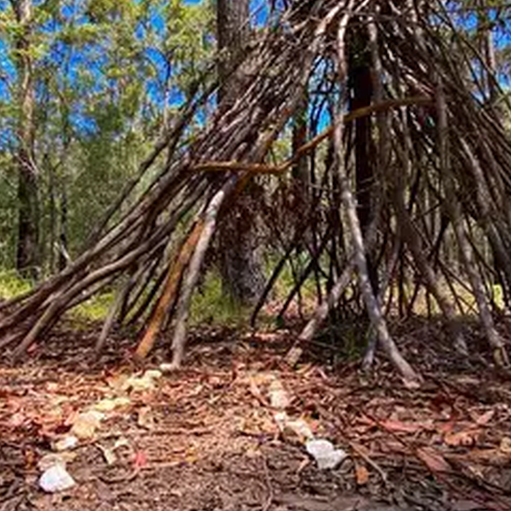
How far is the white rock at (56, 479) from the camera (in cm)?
120.7
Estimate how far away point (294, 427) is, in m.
1.509
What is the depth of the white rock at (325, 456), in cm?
134.9
